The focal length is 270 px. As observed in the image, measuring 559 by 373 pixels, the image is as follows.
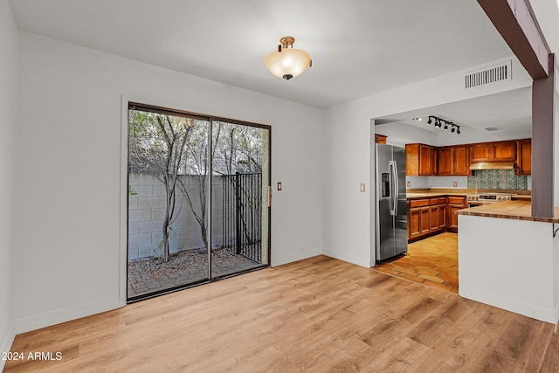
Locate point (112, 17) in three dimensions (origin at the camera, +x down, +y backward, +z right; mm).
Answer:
(-1332, -2141, -1322)

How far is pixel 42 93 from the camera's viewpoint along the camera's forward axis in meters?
2.40

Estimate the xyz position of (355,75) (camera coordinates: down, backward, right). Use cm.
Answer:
(-134, -327, 91)

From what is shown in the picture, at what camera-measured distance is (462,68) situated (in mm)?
3059

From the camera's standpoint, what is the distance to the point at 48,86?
2.43m

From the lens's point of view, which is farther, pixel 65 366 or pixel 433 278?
pixel 433 278

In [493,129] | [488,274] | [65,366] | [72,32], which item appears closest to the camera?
[65,366]

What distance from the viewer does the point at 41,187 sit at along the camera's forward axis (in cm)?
239

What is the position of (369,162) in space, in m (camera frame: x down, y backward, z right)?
(-0.37, -4.06, 1.36)

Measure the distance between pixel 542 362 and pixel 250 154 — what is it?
3550 mm

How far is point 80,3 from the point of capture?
1.98m

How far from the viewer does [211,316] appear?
2594 mm

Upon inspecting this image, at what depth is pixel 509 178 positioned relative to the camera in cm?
623

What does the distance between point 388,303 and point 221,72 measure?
318cm

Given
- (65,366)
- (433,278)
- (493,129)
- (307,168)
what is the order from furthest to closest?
(493,129) → (307,168) → (433,278) → (65,366)

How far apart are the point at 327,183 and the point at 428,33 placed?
2.71 metres

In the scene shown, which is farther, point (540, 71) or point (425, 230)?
point (425, 230)

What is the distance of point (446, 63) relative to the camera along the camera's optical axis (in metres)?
2.93

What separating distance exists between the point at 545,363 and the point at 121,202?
3778mm

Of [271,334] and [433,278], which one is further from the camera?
[433,278]

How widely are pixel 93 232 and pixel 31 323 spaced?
86 centimetres

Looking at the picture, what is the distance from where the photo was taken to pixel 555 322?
8.02 feet

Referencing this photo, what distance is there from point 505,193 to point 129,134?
24.4ft
